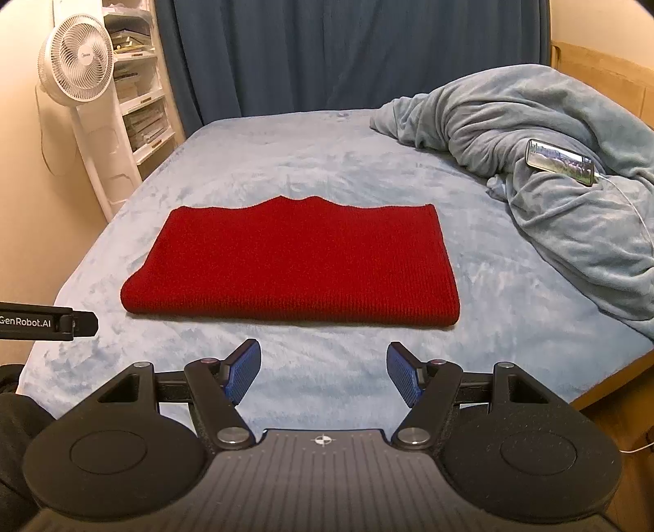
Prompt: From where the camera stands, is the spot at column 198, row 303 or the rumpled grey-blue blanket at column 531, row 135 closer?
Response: spot at column 198, row 303

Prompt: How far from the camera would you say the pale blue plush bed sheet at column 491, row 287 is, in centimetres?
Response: 44.5

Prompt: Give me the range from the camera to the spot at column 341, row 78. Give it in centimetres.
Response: 126.9

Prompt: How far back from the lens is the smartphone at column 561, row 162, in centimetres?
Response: 46.0

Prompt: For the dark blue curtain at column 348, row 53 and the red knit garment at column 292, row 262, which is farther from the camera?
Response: dark blue curtain

